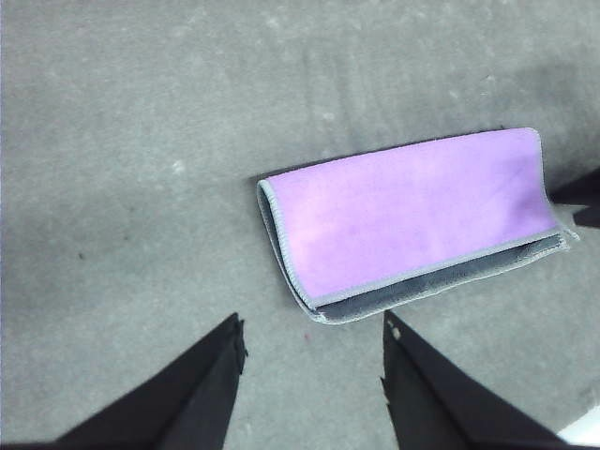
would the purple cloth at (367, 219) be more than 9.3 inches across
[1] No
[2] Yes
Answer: [1] No
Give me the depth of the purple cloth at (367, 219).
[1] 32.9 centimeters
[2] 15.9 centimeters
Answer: [1] 32.9 centimeters
